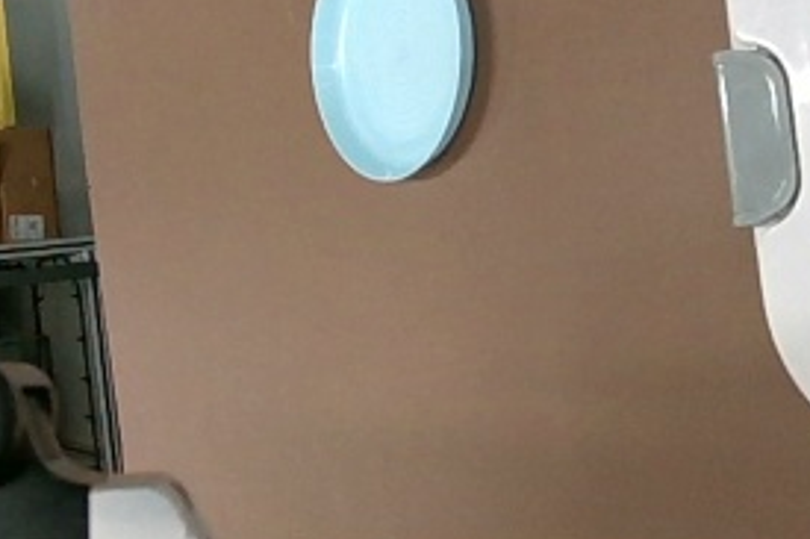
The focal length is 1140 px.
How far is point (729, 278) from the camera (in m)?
0.621
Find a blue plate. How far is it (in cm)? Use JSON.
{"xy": [396, 54], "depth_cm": 82.2}
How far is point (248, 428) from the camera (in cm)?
106.2
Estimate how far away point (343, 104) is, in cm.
87.4
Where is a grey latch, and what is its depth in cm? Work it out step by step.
Location: (755, 92)
Endpoints: (747, 47), (769, 222)
Span in the image = sqrt((769 - 747)^2 + (222 - 47)^2) = 176 px
Real span: about 6.3 cm
Depth = focal length * real span / span in the image = 1140 * 6.3 / 176 = 40.8 cm
